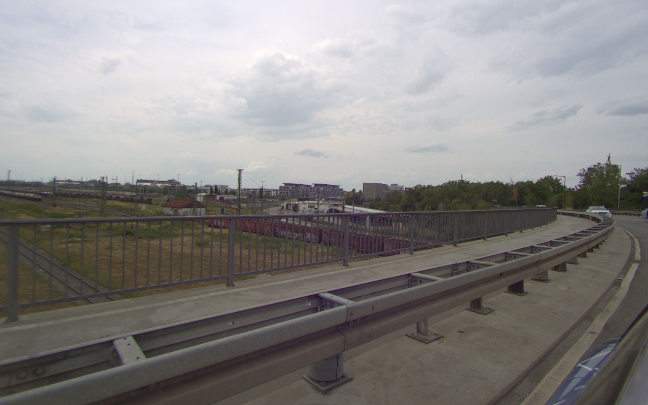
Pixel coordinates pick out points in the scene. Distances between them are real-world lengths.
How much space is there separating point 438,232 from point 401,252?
1487mm

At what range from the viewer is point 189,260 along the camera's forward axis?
152 ft

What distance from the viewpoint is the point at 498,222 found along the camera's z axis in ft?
39.7

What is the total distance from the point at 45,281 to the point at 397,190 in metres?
55.9

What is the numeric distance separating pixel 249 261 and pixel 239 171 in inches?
1042

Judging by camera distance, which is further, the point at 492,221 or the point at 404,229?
the point at 492,221

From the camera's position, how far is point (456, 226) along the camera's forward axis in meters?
9.65

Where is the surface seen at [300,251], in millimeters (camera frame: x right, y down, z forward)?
(-3145, 8338, 54808)

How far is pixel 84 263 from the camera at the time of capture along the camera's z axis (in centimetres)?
4319

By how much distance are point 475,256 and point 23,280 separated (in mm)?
42541

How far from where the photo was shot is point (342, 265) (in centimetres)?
4649

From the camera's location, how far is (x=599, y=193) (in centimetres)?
6674

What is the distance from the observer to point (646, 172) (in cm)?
6144

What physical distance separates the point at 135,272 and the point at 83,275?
552 centimetres

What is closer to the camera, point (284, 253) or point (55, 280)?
point (55, 280)

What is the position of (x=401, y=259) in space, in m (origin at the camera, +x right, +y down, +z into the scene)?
(12.68, 9.06, 51.78)

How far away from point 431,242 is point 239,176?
63133 millimetres

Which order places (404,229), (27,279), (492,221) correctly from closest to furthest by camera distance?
(404,229) → (492,221) → (27,279)

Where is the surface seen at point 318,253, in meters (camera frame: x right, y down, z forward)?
(-0.17, 8.68, 54.86)

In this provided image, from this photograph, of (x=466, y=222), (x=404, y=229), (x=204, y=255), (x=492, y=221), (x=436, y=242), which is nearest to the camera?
(x=404, y=229)

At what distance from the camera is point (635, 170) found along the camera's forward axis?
222ft

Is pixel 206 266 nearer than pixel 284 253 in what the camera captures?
Yes

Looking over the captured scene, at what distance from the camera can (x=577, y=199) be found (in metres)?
77.7
